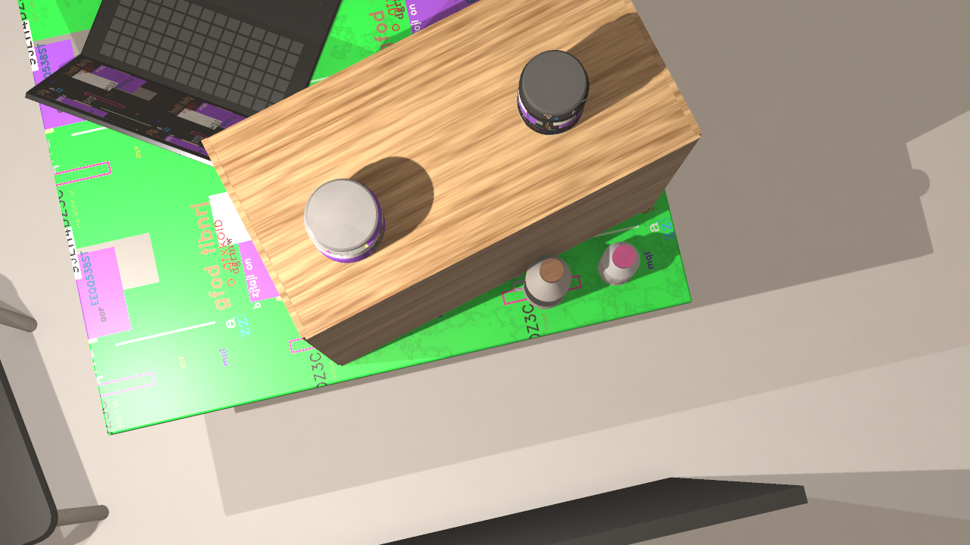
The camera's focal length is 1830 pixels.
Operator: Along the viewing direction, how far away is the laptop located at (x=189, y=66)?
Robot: I'd estimate 2.56 metres.
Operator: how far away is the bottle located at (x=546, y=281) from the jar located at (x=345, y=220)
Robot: The distance is about 0.48 metres.
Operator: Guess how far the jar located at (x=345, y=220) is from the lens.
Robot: Estimated at 1.91 metres.
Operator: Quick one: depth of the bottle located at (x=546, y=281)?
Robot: Estimated at 2.33 metres.
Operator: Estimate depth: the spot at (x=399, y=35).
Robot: Approximately 2.58 metres.
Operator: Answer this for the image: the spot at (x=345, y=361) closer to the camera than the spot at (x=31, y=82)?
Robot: yes
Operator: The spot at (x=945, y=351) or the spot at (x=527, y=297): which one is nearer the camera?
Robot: That would be the spot at (x=527, y=297).
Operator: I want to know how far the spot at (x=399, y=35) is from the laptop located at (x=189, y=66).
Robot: About 0.30 metres.
